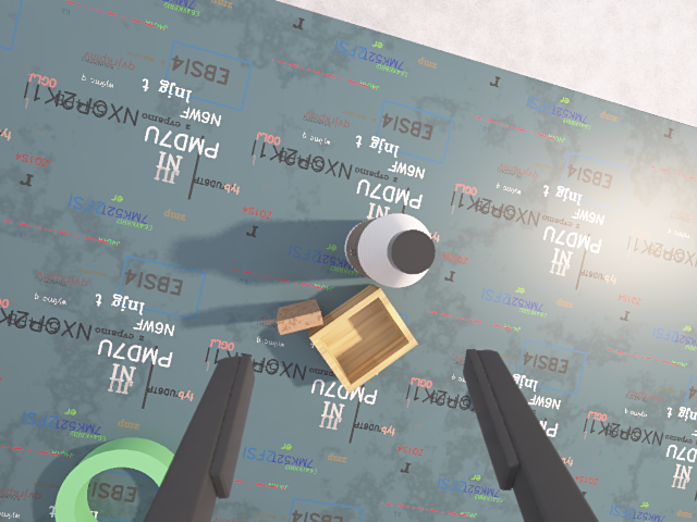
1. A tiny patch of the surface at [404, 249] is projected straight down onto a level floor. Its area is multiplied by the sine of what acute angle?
90°
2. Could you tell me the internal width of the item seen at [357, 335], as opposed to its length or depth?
5.1 cm
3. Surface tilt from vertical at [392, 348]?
2°
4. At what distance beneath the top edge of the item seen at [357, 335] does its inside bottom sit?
3.6 cm
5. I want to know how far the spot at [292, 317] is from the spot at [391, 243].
11.3 cm
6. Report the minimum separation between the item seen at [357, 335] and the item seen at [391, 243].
0.7 cm
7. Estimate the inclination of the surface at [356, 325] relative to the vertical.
90°
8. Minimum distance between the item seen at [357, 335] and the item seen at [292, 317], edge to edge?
0.9 cm
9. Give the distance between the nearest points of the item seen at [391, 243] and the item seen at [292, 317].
4.7 cm
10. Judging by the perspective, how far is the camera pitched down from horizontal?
82°
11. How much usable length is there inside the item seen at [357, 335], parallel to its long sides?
6.6 cm
